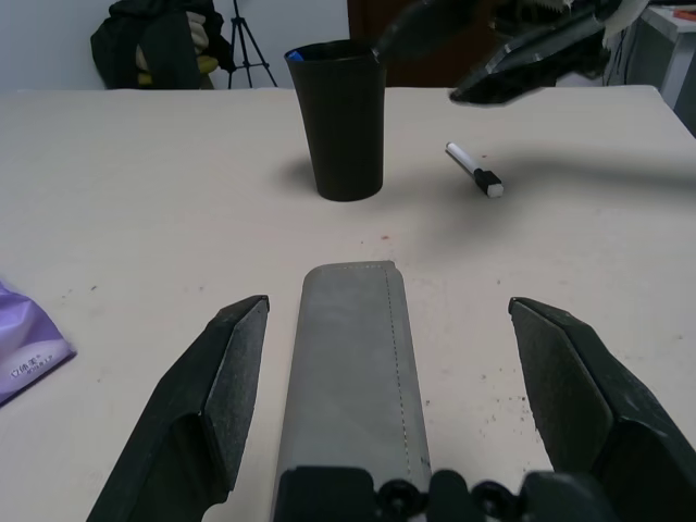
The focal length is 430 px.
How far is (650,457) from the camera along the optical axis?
2.68 inches

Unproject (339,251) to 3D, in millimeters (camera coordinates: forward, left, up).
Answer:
(308, 7, 10)

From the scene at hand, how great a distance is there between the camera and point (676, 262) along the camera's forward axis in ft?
0.861

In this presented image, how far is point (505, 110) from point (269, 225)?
35.0 cm

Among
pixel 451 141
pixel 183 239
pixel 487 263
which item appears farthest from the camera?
pixel 451 141

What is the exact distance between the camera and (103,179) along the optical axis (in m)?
0.457

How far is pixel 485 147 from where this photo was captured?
0.435m

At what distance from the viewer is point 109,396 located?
218 mm

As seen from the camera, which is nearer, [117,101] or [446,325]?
[446,325]

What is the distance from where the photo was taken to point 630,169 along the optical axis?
369 millimetres

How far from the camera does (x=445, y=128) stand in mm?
488

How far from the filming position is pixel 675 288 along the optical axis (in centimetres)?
24.4

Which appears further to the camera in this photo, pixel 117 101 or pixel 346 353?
pixel 117 101

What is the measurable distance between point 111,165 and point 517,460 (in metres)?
0.507

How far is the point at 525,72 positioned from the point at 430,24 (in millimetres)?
60

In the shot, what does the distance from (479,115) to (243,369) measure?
499 millimetres

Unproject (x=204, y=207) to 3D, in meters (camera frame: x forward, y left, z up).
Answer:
(0.383, 0.131, 0.053)

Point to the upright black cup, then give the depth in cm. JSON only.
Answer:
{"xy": [343, 121], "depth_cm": 32.2}
